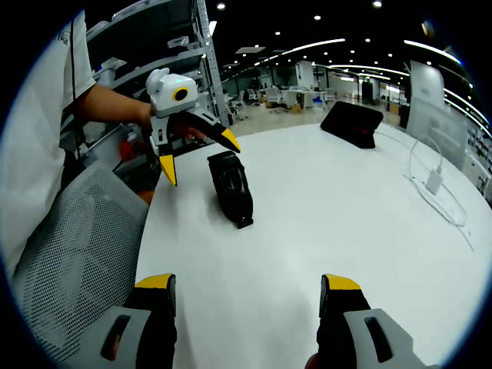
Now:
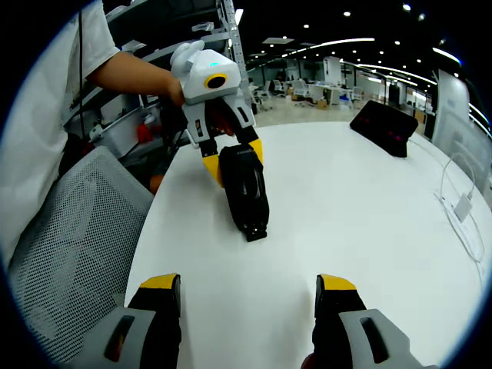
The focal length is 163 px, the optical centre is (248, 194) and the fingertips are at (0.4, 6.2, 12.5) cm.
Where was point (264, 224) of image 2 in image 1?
[250, 213]
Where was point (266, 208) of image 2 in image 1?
[250, 200]
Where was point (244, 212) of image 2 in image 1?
[232, 204]
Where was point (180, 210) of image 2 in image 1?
[175, 213]
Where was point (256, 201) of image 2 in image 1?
[242, 195]
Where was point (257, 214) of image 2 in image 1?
[243, 206]
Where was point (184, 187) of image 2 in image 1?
[177, 193]
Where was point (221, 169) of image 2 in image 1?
[211, 171]
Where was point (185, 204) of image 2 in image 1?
[180, 207]
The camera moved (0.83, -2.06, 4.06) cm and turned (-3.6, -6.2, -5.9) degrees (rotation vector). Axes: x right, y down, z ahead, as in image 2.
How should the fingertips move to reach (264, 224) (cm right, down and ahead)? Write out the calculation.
Same point in image 1: (250, 213)
Lens distortion: small
Without the rotation = (250, 213) rotated by (3.6, 6.2, 5.9) degrees = (266, 204)
Disparity in y = 204 - 224 = -20 px
Pixels from centre = 204 - 194 = 10 px
Depth = (focal length · move down - pixels from centre · move ahead) / disparity = (163 · (-2.06) - 10 · 4.06) / (-20) = (-335.78 - 40.6) / (-20) = -376.38 / (-20) = 18.8 cm
Right of the camera = (x - centre x) · depth / focal length = (264 - 248) · 18.8 / 163 = 1.8 cm
Down from the camera = (y - centre y) · depth / focal length = (224 - 194) · 18.8 / 163 = 3.5 cm
From the fingertips = (right, down, depth) - fingertips = (1.8, 3.5, 18.8) - (0.4, 6.2, 12.5) = (1.4, -2.7, 6.3) cm
Would closing now pinch that exact spot? no
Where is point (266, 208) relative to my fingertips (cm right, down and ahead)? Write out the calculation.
Same point in image 1: (250, 200)
Lens distortion: small
Without the rotation = (250, 200) rotated by (3.6, 6.2, 5.9) degrees = (268, 191)
Disparity in y = 191 - 208 = -17 px
Pixels from centre = 191 - 194 = -3 px
Depth = (focal length · move down - pixels from centre · move ahead) / disparity = (163 · (-2.06) - (-3) · 4.06) / (-17) = (-335.78 - (-12.18)) / (-17) = -323.6 / (-17) = 19.0 cm
Right of the camera = (x - centre x) · depth / focal length = (266 - 248) · 19.0 / 163 = 2.1 cm
Down from the camera = (y - centre y) · depth / focal length = (208 - 194) · 19.0 / 163 = 1.6 cm
From the fingertips = (right, down, depth) - fingertips = (2.1, 1.6, 19.0) - (0.4, 6.2, 12.5) = (1.7, -4.6, 6.5) cm
Would closing now pinch that exact spot? no
